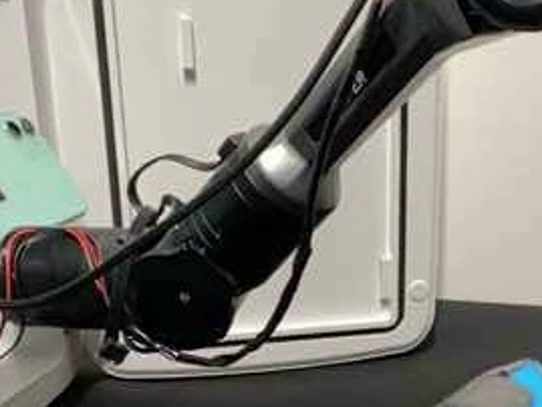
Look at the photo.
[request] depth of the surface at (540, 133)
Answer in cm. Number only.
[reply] 74.1
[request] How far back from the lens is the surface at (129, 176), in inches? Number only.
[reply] 24.9
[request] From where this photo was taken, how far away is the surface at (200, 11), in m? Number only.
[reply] 0.617
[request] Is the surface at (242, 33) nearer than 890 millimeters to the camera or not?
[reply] Yep.
